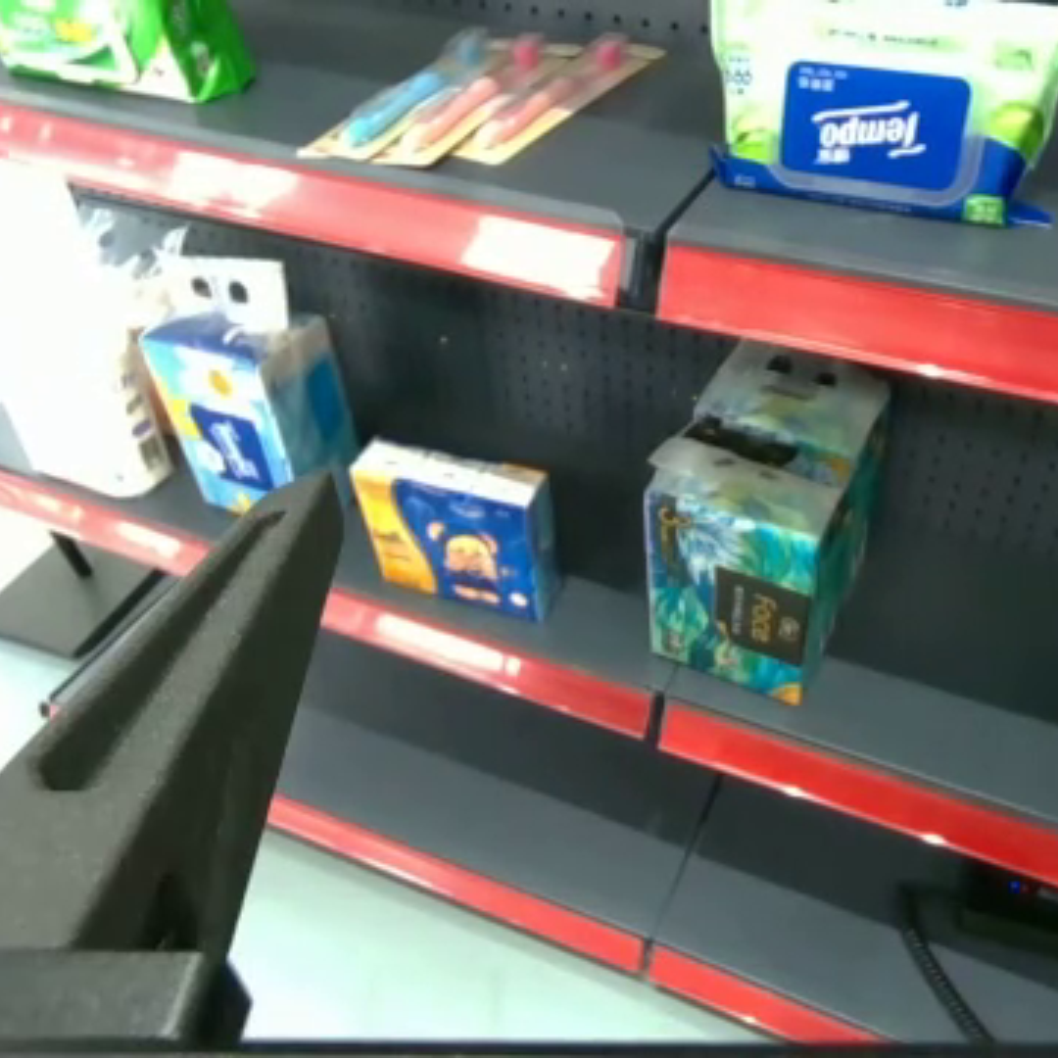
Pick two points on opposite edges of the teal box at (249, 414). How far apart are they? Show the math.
Real size ≈ 14.3 cm
Edges: (179, 434), (341, 390)
Apparent size = √((341 − 179)² + (434 − 390)²) = 168 px
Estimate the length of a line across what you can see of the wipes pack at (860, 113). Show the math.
Real size ≈ 16.4 cm
Edges: (727, 113), (1053, 113)
Apparent size = 1053 − 727 = 326 px
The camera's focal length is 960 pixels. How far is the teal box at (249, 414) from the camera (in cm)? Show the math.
Depth = focal length × real size ÷ apparent size = 960 × 14.3 ÷ 168 = 81.7 cm
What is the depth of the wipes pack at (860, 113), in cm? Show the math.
Depth = focal length × real size ÷ apparent size = 960 × 16.4 ÷ 326 = 48.3 cm
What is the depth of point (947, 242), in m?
0.50
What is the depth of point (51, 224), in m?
0.75
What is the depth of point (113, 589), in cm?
135.1
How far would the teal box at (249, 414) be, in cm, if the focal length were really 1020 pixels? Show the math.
Depth = focal length × real size ÷ apparent size = 1020 × 14.3 ÷ 168 = 86.8 cm
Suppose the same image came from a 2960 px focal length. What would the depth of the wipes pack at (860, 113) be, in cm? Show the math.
Depth = focal length × real size ÷ apparent size = 2960 × 16.4 ÷ 326 = 148.9 cm
